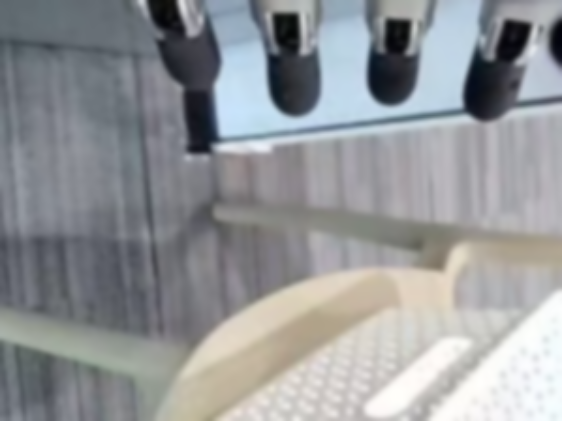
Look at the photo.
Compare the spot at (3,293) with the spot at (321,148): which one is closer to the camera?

The spot at (3,293)

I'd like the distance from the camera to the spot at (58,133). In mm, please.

773 millimeters

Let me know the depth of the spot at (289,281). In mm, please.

1015 millimeters

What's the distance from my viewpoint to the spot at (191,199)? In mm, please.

890 millimeters

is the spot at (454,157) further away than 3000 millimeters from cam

Nope

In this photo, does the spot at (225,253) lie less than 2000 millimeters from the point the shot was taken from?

Yep

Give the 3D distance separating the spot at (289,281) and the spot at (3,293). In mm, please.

402 millimeters

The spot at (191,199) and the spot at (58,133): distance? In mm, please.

184 millimeters

